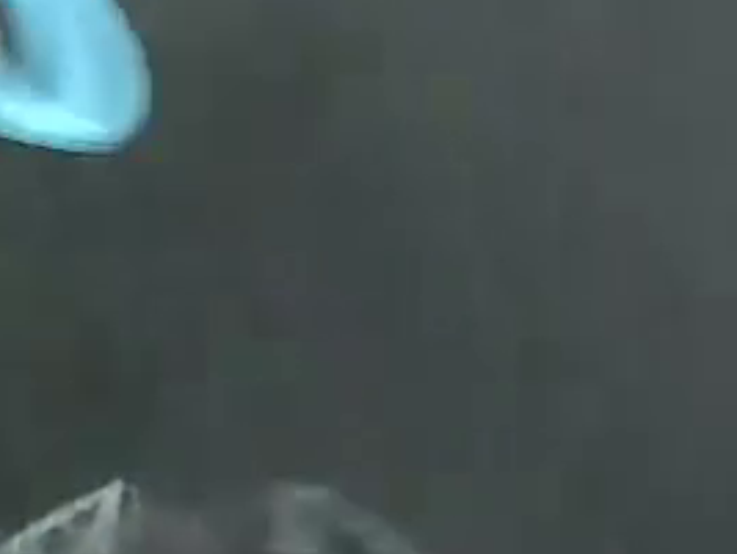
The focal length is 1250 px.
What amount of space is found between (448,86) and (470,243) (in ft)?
0.15

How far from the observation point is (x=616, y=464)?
12.58 inches

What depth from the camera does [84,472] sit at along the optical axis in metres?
0.29

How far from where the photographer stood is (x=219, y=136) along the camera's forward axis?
328 mm

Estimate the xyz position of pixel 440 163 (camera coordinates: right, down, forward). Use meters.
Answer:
(0.019, -0.030, 0.339)

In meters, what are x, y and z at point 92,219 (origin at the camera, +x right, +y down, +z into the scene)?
(-0.070, -0.015, 0.313)

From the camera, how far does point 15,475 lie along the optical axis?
0.29 m

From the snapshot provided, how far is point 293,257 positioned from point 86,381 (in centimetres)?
6.2

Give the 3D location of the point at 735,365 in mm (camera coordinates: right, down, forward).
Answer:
(94, 23, 336)

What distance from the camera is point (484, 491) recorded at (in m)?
0.31

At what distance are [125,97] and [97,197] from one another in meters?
0.03

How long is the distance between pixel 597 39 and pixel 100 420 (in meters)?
0.17

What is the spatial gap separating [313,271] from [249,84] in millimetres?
55

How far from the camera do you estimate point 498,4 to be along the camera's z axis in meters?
0.36

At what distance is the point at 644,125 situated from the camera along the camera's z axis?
13.98 inches

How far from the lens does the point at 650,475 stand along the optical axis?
0.32 metres

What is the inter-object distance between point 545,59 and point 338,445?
126 mm

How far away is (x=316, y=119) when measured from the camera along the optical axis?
336 mm
